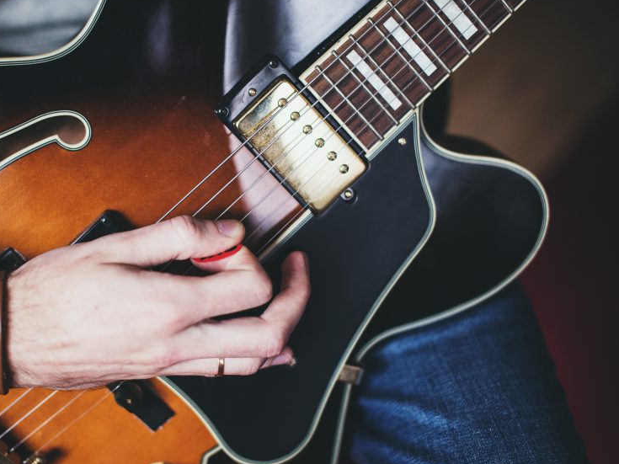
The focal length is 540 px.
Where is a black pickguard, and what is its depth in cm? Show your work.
Location: (331, 307)
Opposite edges: (235, 452), (416, 126)
Apparent span = √((416 - 235)² + (452 - 126)²) = 373 px
Physical span ≈ 25.1 cm
Depth = focal length · physical span / apparent span = 540 · 25.1 / 373 = 36.3 cm
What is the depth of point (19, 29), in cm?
40.7
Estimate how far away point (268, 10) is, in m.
0.338
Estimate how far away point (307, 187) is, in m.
0.346
